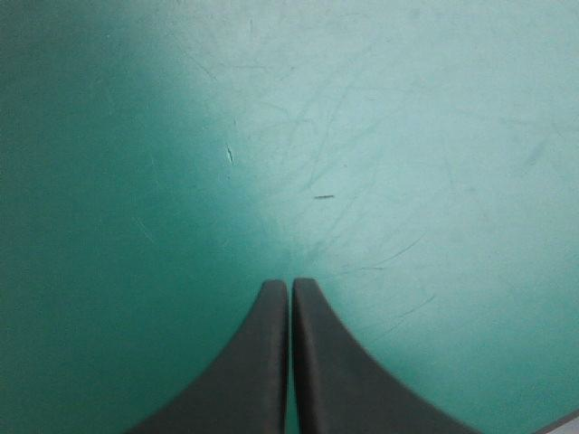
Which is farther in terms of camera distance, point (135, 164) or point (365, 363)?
point (135, 164)

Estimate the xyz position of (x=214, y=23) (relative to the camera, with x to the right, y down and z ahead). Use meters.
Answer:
(-0.037, -0.088, 0.231)

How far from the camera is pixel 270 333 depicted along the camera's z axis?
0.09m

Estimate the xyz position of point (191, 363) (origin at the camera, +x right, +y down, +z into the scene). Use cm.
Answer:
(-4.2, 7.6, 20.0)

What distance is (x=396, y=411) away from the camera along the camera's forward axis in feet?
0.21

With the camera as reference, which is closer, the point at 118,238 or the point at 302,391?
the point at 302,391

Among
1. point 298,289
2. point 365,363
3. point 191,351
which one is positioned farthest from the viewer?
point 191,351

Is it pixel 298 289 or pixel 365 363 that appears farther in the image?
pixel 298 289

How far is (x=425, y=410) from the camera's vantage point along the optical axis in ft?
0.21

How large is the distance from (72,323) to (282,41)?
16.8cm

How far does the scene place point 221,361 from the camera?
7.9cm

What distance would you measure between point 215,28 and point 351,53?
0.231 ft

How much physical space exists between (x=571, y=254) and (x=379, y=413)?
0.18m

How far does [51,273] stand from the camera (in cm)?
21.0

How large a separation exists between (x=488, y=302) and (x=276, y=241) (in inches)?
3.90

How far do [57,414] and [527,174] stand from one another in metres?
0.24

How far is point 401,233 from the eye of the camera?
20.8 centimetres

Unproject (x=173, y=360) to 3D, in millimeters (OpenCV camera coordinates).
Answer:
(-50, 74, 201)

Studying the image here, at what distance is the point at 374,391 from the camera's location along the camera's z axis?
0.07 m

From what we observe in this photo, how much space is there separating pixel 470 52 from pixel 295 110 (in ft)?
0.30

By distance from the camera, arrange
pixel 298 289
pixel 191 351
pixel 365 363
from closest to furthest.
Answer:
pixel 365 363 → pixel 298 289 → pixel 191 351

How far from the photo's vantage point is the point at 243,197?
0.21 m

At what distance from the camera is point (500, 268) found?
0.20m
